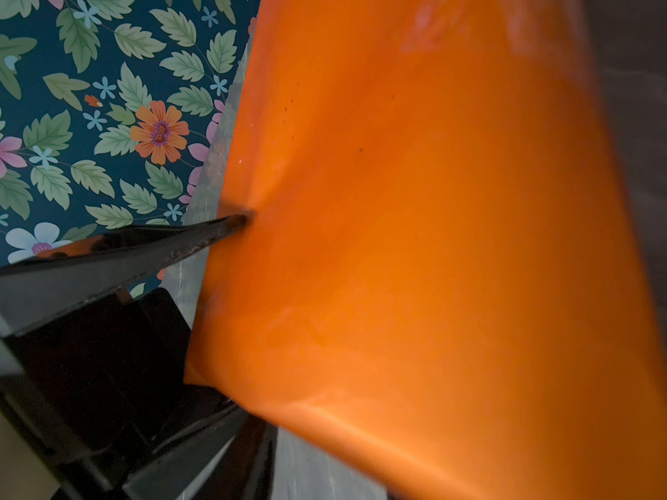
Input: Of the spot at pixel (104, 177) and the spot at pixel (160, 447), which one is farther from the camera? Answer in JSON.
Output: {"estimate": "spot at pixel (104, 177)"}
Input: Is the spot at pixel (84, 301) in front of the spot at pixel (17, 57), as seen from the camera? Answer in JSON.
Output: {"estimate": true}
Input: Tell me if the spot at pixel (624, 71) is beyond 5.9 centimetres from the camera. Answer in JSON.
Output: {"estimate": true}
